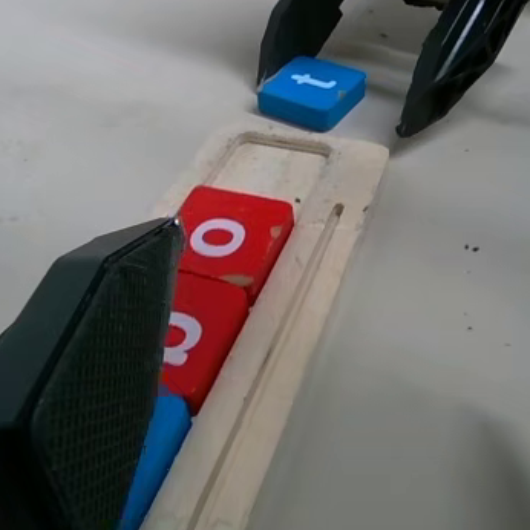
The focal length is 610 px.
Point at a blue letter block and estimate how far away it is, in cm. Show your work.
Location: (311, 94)
Edges: (268, 80), (353, 105)
Apparent span = sqrt((353 - 268)**2 + (105 - 80)**2) = 89 px
True span ~ 3.3 cm
Depth = focal length * true span / apparent span = 610 * 3.3 / 89 = 22.6 cm
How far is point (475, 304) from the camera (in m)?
0.158
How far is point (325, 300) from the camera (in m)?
0.156
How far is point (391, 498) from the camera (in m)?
0.121
